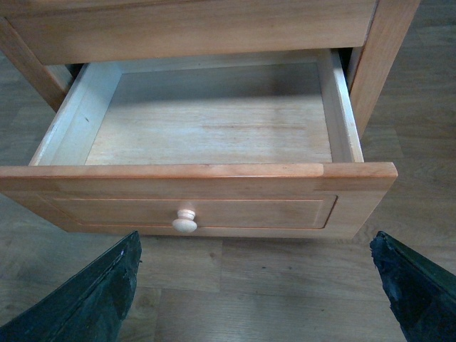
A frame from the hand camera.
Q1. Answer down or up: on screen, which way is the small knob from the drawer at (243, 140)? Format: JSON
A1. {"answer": "down"}

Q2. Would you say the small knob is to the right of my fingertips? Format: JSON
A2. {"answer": false}

